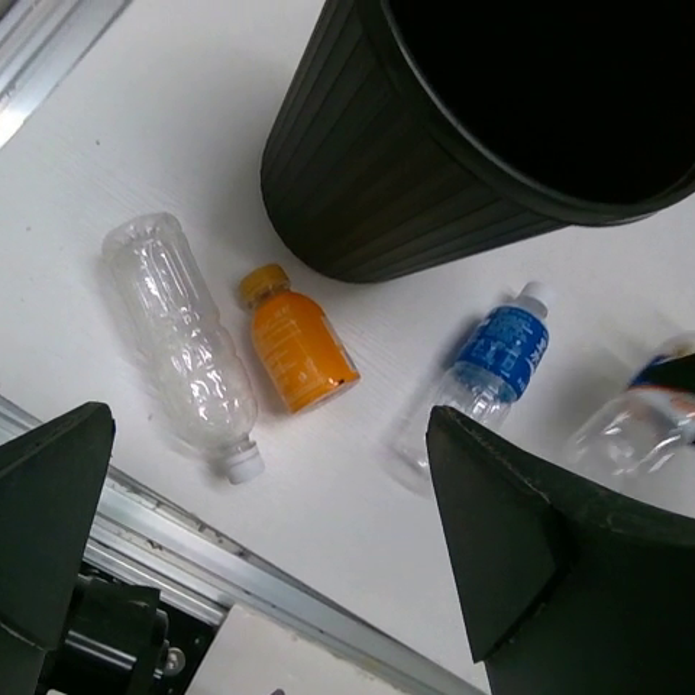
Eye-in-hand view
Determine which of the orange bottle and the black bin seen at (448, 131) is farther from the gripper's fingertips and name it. The orange bottle
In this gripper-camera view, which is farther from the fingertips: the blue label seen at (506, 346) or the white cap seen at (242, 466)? The blue label
